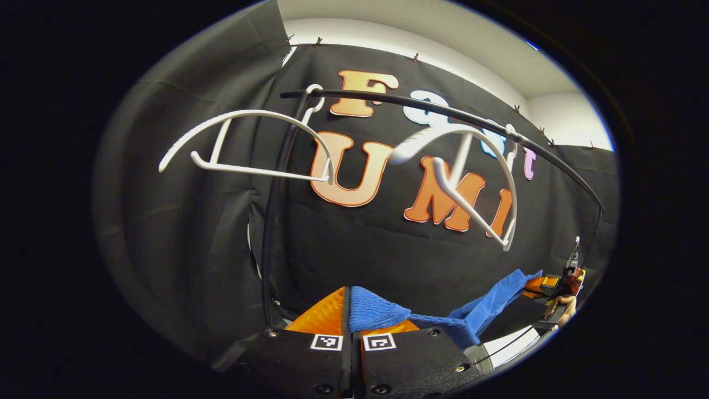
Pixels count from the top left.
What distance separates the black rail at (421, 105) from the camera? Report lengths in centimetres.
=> roughly 21.8 centimetres
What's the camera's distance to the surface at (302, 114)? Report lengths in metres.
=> roughly 0.265 metres
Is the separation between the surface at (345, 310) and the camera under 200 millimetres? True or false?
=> true
